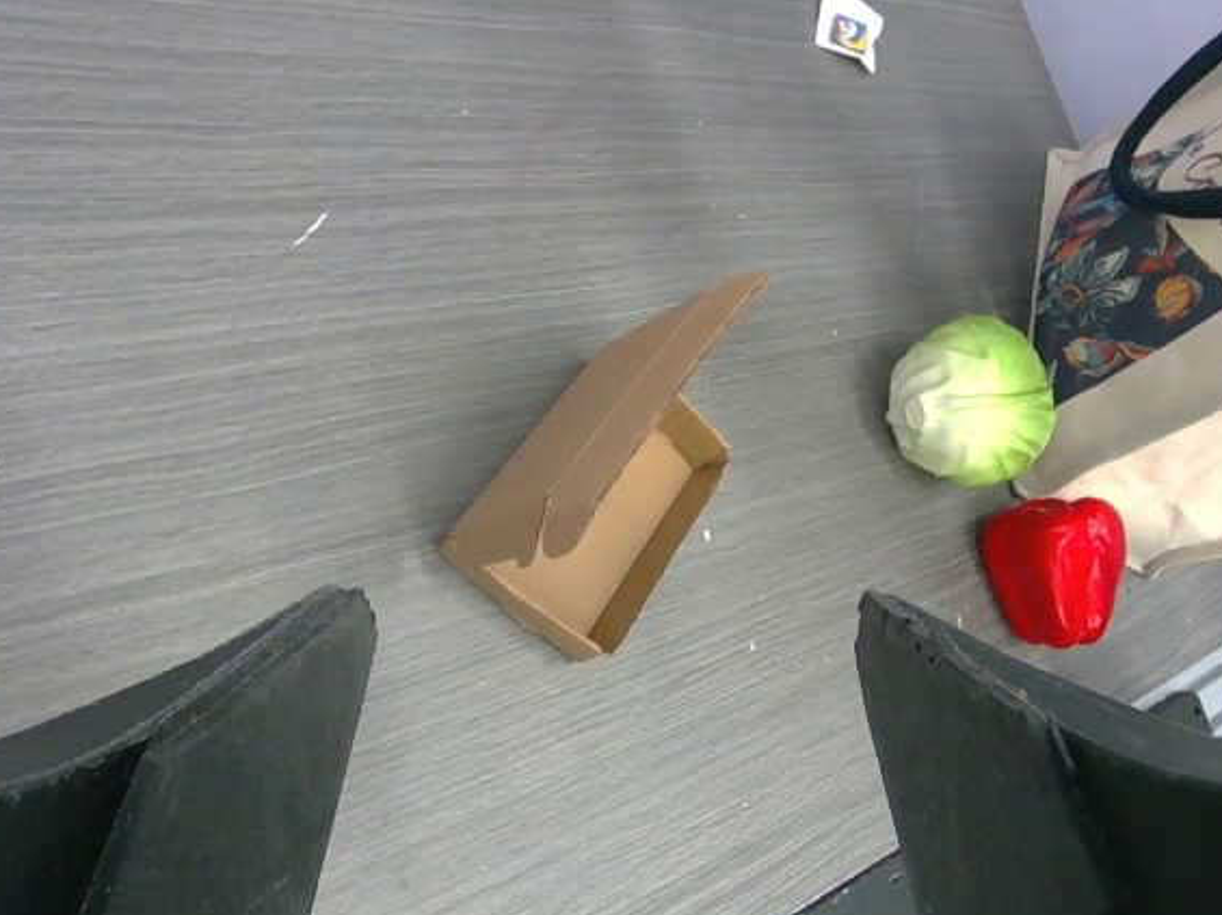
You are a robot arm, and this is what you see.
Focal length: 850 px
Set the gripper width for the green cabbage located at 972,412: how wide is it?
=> Maybe 8.9 centimeters.
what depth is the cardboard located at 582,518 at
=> Looks like 27.2 centimeters.
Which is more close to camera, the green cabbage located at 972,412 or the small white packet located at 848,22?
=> The nearer one is the green cabbage.
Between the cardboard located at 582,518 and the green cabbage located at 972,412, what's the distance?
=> My estimate is 28.8 centimeters.
